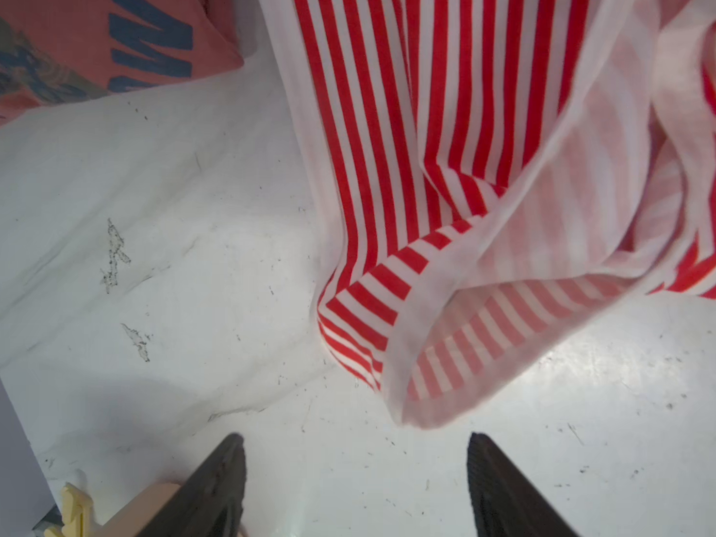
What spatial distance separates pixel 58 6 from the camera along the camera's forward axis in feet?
0.371

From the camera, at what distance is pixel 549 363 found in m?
0.144

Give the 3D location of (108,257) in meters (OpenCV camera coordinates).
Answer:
(-0.153, -0.007, 0.202)

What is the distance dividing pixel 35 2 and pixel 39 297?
7.74 inches

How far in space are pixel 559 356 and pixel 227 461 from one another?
13.5cm

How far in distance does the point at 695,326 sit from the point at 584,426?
2.30 inches

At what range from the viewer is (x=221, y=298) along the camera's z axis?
0.611 ft

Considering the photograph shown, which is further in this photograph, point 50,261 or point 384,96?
point 50,261

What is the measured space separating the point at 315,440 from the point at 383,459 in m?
0.042

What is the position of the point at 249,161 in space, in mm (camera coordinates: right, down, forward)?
(-52, -48, 156)

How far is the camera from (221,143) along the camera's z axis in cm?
15.8

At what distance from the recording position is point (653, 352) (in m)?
0.131

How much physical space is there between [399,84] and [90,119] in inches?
6.54

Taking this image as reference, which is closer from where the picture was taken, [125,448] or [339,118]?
[339,118]

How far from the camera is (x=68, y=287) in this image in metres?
0.221

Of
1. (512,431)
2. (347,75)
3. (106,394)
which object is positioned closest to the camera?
(347,75)

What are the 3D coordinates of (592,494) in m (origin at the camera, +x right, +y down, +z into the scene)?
(0.113, 0.102, 0.157)

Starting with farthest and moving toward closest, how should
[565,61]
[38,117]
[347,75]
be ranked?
[38,117], [347,75], [565,61]

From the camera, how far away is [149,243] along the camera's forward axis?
0.621 feet

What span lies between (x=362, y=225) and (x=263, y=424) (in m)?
0.139

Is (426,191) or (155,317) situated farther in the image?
(155,317)

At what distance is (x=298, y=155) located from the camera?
0.148m

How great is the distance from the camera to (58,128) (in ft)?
0.600
